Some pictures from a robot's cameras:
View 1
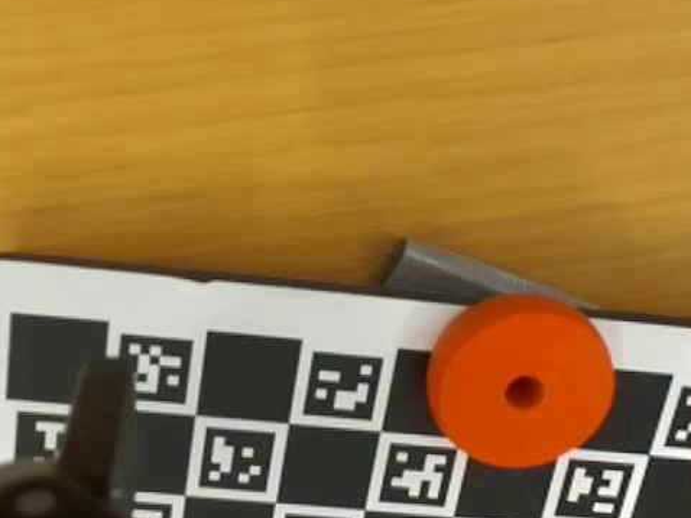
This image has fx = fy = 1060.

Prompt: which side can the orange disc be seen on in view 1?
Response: right

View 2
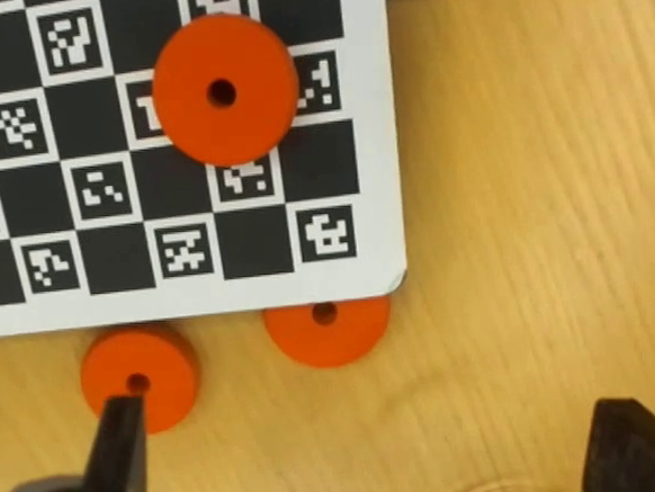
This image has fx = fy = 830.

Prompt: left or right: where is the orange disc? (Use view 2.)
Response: left

